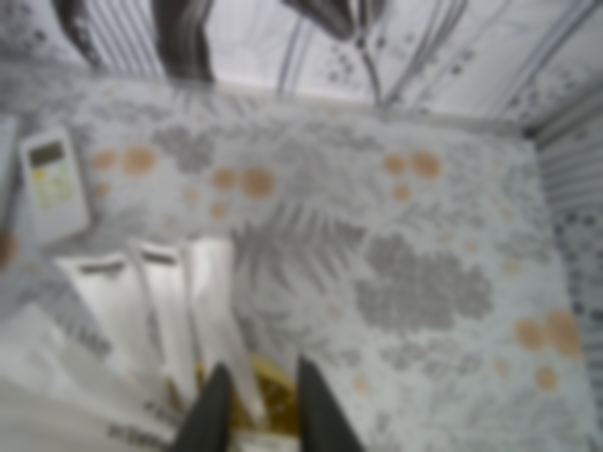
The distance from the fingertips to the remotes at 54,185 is 31.5 cm.
